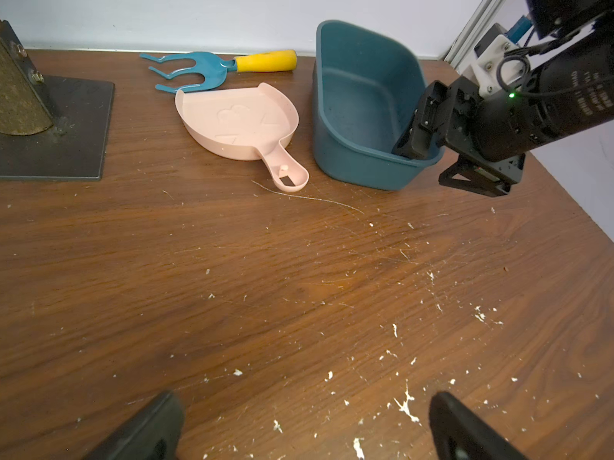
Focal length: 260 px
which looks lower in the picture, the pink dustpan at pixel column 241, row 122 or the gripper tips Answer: the gripper tips
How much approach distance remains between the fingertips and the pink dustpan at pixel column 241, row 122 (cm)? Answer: 31.6
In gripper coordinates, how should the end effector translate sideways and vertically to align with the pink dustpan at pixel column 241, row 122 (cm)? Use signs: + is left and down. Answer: (8.1, -7.5)
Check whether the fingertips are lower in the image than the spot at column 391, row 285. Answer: yes
